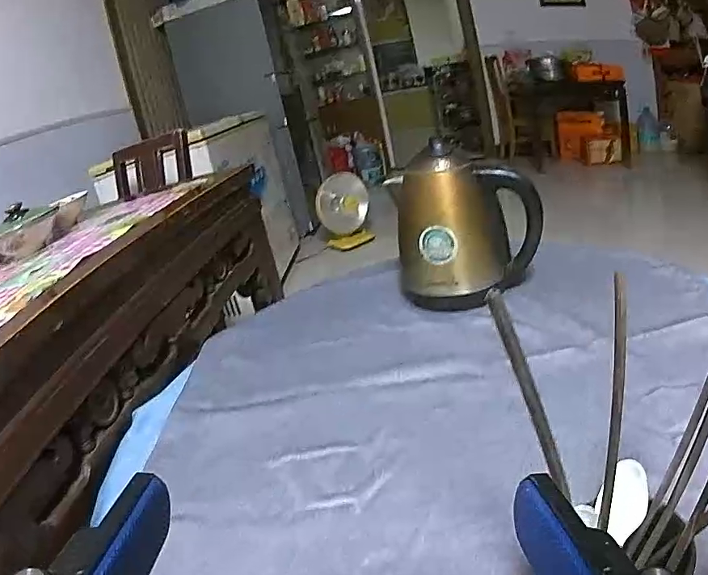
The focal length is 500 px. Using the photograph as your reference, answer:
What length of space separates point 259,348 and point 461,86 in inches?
184.77

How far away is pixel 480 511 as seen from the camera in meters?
0.362

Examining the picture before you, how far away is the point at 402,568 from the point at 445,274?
41.4cm

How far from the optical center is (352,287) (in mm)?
819

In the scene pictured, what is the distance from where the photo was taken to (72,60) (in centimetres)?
187.4

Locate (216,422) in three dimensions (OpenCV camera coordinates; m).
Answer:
(-0.159, 0.154, 0.542)

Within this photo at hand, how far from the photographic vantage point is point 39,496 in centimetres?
38.5

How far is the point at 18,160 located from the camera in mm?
1521

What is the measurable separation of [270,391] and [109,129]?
2135 mm

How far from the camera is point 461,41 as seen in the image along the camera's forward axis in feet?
14.570

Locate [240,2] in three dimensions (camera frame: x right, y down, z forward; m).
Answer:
(-0.667, -1.766, 2.623)

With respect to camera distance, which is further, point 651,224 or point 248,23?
point 248,23

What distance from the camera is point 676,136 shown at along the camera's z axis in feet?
13.078

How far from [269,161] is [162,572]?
2479 mm

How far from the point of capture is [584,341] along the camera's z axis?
1.805 feet

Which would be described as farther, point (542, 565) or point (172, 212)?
point (172, 212)

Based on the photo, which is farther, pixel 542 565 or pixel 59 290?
pixel 59 290

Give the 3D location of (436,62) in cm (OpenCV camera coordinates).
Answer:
(83.0, -228.9, 460.6)

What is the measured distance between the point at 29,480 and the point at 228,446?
0.217 m

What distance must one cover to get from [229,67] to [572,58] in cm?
311.8

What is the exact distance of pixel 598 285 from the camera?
66.9cm

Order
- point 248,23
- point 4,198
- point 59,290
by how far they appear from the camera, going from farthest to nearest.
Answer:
point 248,23 → point 4,198 → point 59,290

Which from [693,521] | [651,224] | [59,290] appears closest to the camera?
[693,521]
